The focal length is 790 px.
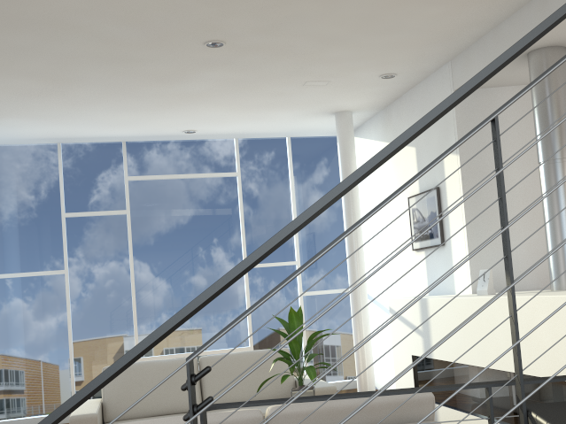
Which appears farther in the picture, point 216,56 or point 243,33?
point 216,56

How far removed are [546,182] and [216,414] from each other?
2457mm

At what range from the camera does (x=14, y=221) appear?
22.6 feet

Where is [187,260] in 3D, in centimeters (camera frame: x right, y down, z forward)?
(-86, 44, 716)

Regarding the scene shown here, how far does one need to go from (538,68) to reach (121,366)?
3.90 meters

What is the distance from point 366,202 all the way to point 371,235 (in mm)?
322

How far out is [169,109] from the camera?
19.8ft

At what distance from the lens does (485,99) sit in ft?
16.9

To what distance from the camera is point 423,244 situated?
576cm

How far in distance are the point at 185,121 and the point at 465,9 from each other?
2917 millimetres

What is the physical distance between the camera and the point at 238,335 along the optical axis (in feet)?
23.5

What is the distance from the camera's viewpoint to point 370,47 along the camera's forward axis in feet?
15.7

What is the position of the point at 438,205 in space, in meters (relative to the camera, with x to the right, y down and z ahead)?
(1.10, -0.04, 5.46)

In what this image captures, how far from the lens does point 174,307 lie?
709cm

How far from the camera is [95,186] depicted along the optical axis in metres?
7.07

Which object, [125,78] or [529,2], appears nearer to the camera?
[529,2]

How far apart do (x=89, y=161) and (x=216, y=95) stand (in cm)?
188

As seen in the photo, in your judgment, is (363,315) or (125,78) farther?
(363,315)

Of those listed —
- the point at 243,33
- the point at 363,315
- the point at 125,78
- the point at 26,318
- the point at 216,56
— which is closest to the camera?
the point at 243,33

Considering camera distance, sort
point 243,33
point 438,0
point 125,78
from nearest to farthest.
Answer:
point 438,0 < point 243,33 < point 125,78

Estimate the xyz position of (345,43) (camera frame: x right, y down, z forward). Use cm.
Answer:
(37, -100, 470)

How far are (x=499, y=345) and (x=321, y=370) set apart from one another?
3.42m

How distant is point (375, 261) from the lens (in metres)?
6.94
